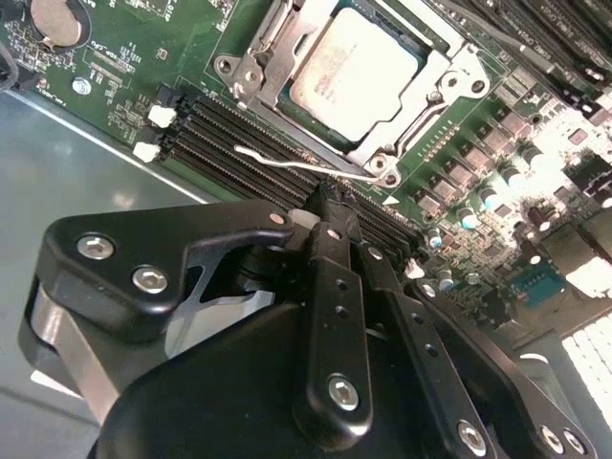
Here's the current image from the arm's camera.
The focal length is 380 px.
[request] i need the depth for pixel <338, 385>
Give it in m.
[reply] 0.063
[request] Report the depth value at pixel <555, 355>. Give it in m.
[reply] 0.193
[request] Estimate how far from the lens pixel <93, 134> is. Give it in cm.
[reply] 18.3
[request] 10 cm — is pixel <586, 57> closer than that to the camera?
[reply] nope
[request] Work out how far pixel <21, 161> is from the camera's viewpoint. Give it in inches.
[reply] 7.6
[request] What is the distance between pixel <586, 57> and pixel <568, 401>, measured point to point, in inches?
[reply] 6.0
